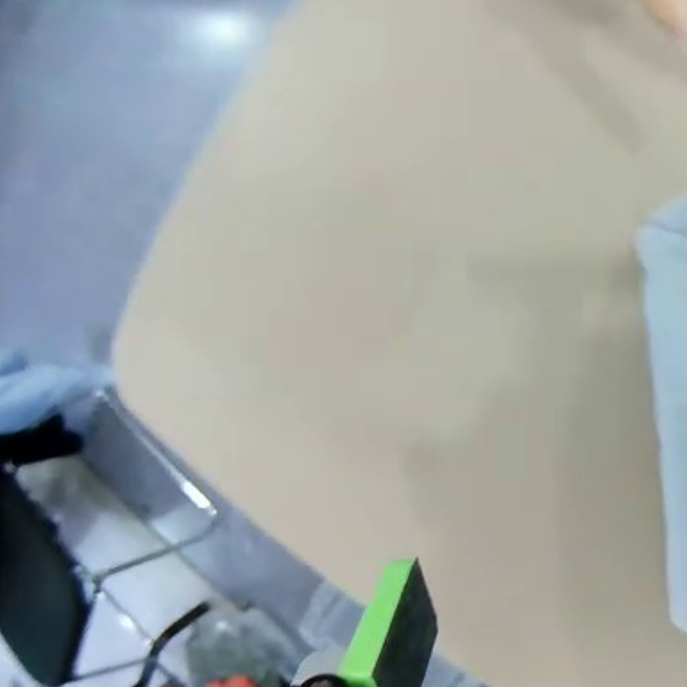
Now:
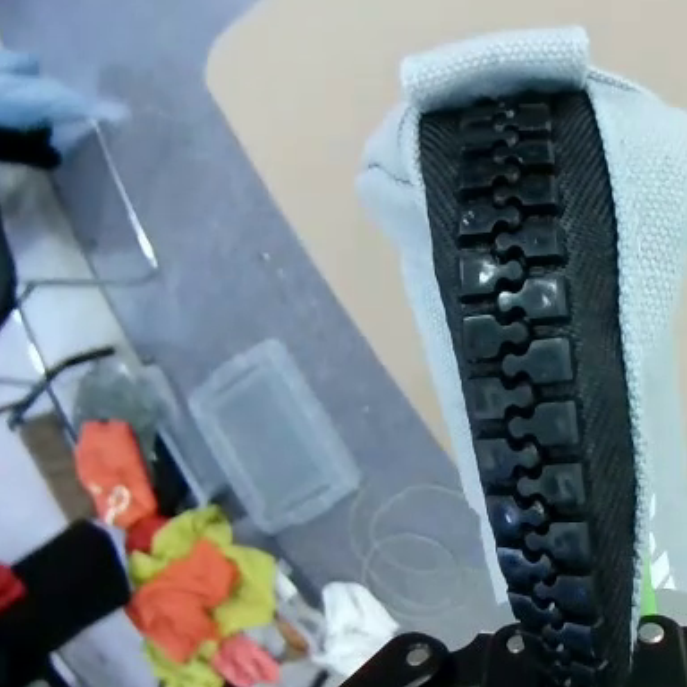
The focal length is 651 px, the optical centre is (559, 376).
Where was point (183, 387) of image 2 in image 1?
[289, 620]
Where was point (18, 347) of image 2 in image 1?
[116, 630]
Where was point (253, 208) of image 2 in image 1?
hidden
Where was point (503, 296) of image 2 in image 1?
moved
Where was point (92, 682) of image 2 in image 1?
out of view
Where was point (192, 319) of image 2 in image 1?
[271, 552]
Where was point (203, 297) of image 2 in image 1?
hidden
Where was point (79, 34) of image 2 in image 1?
[52, 314]
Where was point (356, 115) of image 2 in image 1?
[291, 387]
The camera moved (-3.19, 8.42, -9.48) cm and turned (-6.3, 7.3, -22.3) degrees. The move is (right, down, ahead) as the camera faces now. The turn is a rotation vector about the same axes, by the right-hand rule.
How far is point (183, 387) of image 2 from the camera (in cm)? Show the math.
In image 1: (289, 620)
Lens distortion: too large to triangulate
Depth ≈ 140.8 cm
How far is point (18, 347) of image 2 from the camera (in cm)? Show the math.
In image 1: (116, 630)
Lens distortion: too large to triangulate
Depth ≈ 139.0 cm
